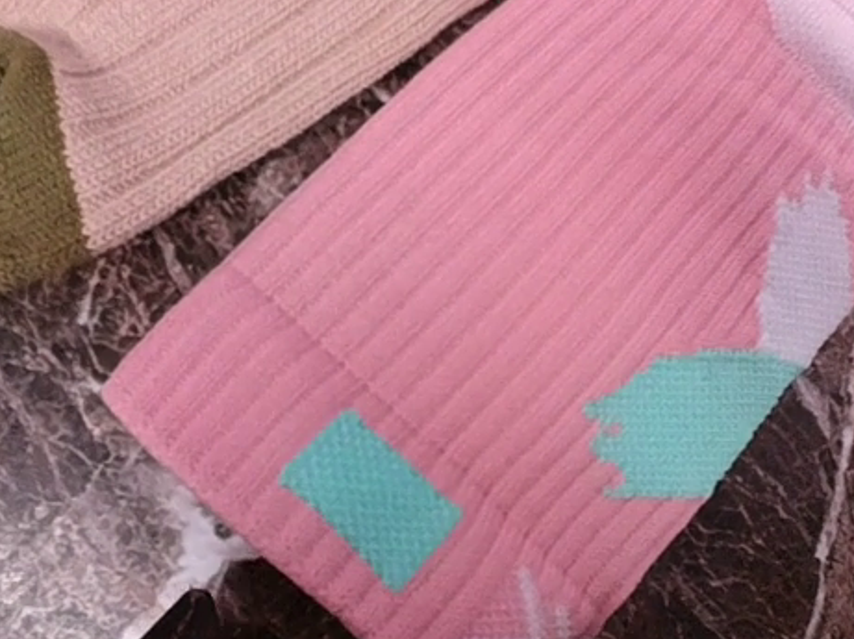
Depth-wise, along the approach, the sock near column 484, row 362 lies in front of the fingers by 0.03 meters.
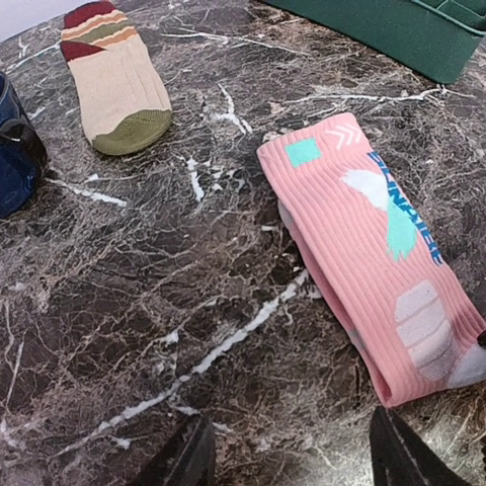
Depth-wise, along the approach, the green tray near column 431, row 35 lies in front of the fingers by 0.28 meters.
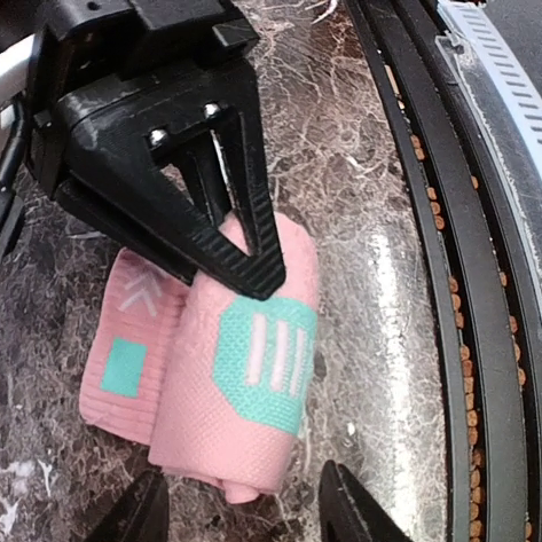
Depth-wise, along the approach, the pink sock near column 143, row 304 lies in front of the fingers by 0.08 meters.
